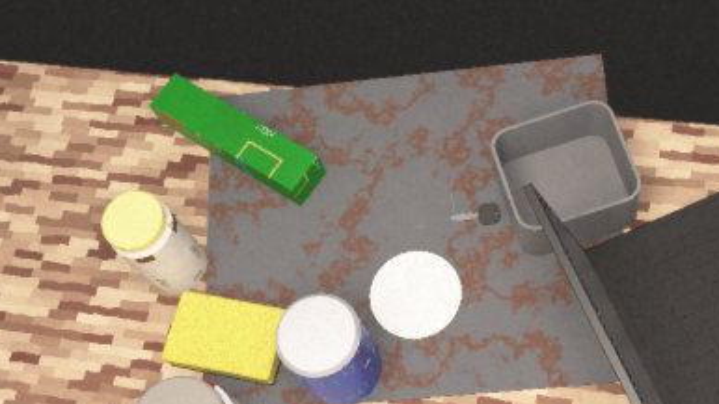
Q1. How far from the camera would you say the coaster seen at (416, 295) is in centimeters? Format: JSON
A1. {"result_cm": 97.0}

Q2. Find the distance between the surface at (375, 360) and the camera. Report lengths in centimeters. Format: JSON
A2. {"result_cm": 91.6}

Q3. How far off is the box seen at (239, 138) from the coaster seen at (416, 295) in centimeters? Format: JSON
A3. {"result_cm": 23.9}

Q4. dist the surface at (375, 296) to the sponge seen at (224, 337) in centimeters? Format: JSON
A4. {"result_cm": 14.6}

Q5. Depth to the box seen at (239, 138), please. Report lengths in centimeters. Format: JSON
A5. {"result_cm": 104.0}

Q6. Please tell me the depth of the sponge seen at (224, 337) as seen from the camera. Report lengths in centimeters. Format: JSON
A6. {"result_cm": 96.6}

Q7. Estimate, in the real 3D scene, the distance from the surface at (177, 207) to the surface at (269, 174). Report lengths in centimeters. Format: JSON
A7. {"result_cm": 11.4}

